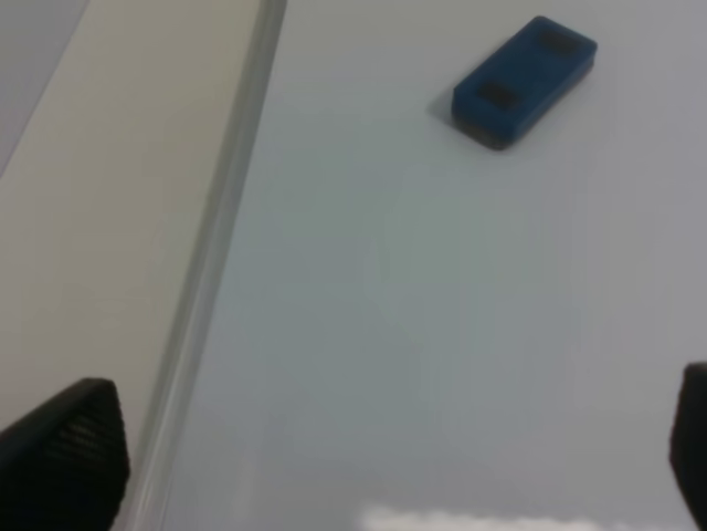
Input: Depth estimate for the surface at [561, 77], please.
Output: about 45.8 cm
Input: Depth estimate for the surface at [380, 242], please.
Output: about 41.7 cm
Input: Depth estimate for the surface at [463, 351], please.
Output: about 37.9 cm
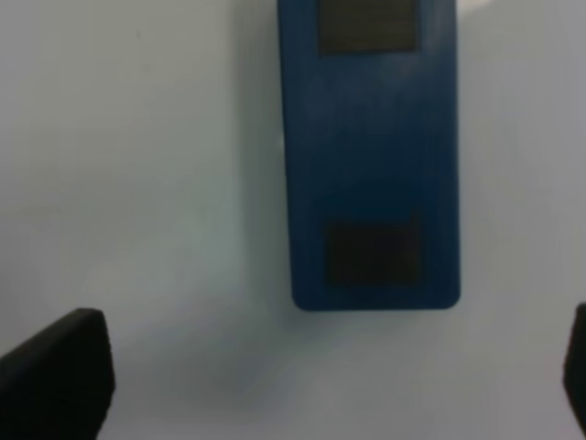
Input: Depth estimate for the surface at [103, 125], please.
Output: about 20.5 cm
Input: Depth estimate for the surface at [302, 342], please.
Output: about 20.6 cm
Input: Depth estimate for the surface at [92, 222], please.
Output: about 20.8 cm
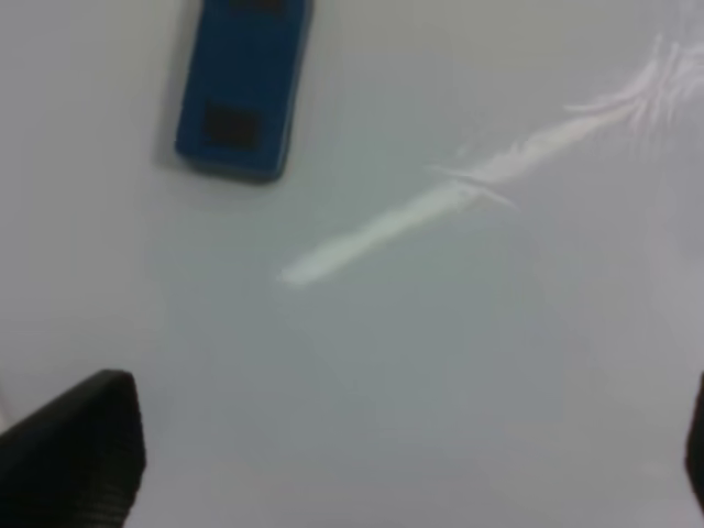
Input: Depth estimate for the surface at [438, 87], please.
Output: about 33.5 cm
Input: Depth estimate for the surface at [449, 408], please.
Output: about 32.6 cm
Input: Depth estimate for the surface at [543, 160], please.
Output: about 33.3 cm
